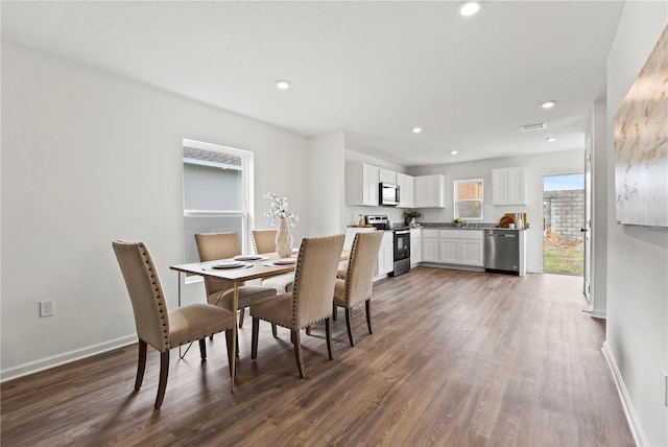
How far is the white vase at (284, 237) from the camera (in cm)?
304.5
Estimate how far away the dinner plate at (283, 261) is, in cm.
271.8
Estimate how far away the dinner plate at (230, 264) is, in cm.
255.9
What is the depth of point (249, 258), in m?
2.986
